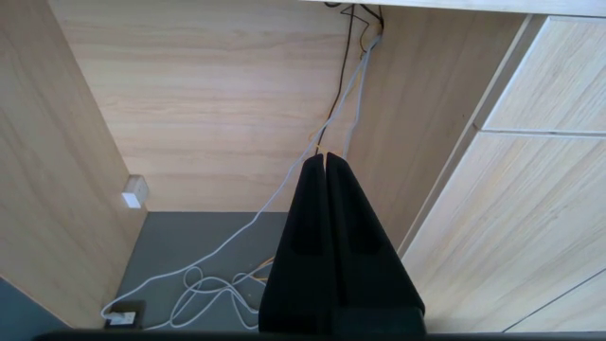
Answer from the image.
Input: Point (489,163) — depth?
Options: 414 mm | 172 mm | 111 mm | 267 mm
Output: 414 mm
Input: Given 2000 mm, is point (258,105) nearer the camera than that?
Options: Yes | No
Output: Yes
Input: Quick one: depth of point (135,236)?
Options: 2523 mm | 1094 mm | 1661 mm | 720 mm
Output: 1094 mm
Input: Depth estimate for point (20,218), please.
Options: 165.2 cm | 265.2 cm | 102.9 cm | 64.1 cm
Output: 64.1 cm
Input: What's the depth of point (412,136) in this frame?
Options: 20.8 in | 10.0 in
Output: 20.8 in
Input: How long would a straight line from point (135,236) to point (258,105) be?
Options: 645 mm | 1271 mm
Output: 645 mm
